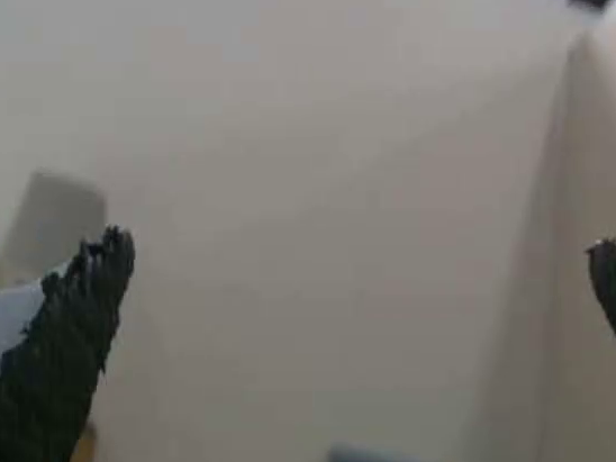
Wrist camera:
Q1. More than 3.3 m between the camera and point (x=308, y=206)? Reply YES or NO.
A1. NO

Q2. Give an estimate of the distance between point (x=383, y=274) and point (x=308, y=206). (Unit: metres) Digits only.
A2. 0.36

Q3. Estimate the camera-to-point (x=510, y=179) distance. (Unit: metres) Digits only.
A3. 2.24

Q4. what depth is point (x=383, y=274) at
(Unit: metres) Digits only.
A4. 2.14

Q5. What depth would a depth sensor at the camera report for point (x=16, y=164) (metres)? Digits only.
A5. 2.11

